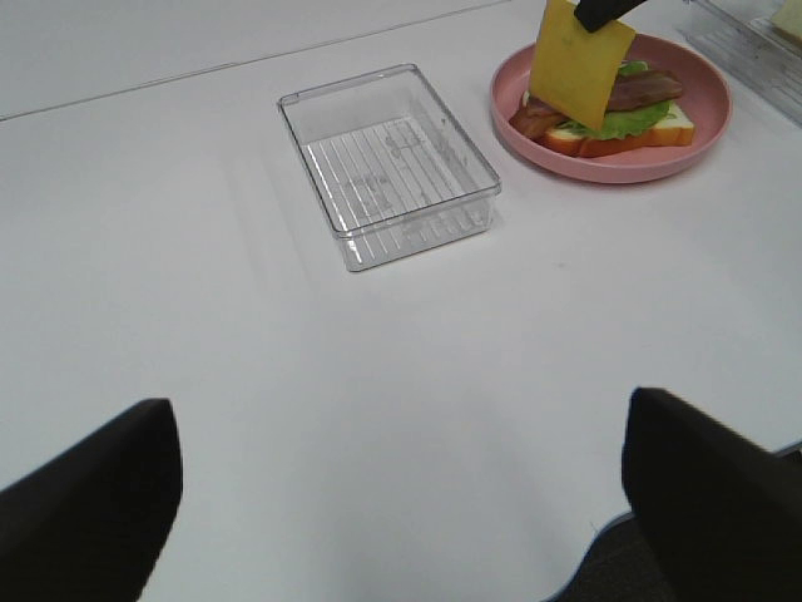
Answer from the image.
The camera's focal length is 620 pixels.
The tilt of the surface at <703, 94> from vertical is 43°.
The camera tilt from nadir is 38°.
